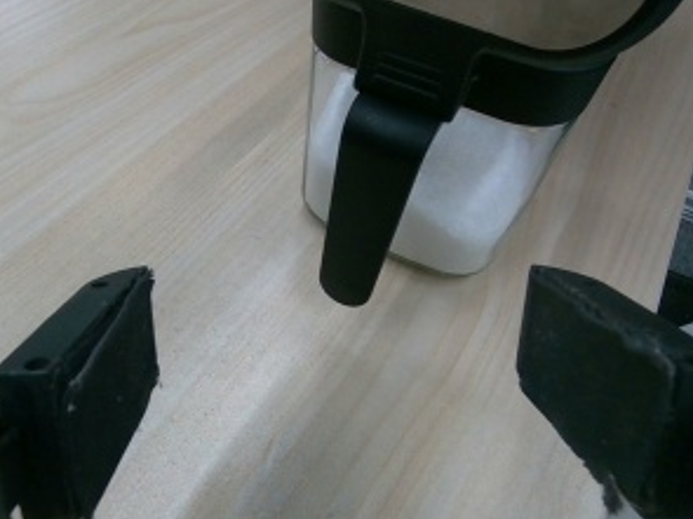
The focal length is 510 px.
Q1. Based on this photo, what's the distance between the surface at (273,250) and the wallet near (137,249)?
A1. Not in the image.

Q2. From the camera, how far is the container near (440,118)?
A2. About 4.4 inches.

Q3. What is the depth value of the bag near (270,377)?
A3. No bag in this image.

